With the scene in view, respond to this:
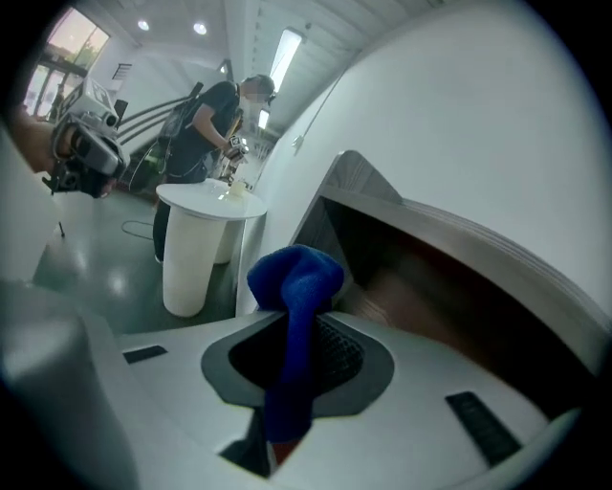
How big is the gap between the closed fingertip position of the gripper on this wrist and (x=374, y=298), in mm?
141

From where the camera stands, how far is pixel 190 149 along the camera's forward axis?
2.137 feet

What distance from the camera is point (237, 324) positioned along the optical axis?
0.073 meters

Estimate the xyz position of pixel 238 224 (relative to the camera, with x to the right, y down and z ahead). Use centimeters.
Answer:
(-68.1, -16.7, 140.1)

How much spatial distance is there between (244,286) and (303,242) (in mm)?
915

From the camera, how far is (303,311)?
0.097 metres

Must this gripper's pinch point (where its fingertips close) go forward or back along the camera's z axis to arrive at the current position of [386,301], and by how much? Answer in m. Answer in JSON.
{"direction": "forward", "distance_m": 0.066}

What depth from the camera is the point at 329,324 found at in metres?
0.082

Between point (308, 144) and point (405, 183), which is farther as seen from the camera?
point (308, 144)

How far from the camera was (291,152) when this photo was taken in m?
1.164

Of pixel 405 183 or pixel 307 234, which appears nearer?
pixel 307 234

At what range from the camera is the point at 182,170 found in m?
0.685

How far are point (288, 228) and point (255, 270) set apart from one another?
0.481 meters

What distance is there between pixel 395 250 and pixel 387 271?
0.105 ft

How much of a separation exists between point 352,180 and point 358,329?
14.9 centimetres

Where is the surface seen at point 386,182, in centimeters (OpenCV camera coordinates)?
(10.9, -7.8, 16.9)

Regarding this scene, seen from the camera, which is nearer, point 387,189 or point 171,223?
point 387,189

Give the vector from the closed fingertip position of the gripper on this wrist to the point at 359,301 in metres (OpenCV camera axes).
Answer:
(0.093, 0.044, 0.104)

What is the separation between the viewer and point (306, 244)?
172 mm

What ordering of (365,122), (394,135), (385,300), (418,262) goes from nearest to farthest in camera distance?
1. (418,262)
2. (385,300)
3. (394,135)
4. (365,122)

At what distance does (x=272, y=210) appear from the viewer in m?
0.949

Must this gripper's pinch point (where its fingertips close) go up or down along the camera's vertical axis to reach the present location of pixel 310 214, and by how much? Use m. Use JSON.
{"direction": "up", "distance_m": 0.082}

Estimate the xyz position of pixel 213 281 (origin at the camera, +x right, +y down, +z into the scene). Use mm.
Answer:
(-772, 349, 1079)

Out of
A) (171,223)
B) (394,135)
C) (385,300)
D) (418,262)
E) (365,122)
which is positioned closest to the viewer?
(418,262)

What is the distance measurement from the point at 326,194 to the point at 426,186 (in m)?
0.163

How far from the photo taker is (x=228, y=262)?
138.2 centimetres

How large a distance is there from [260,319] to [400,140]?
0.364m
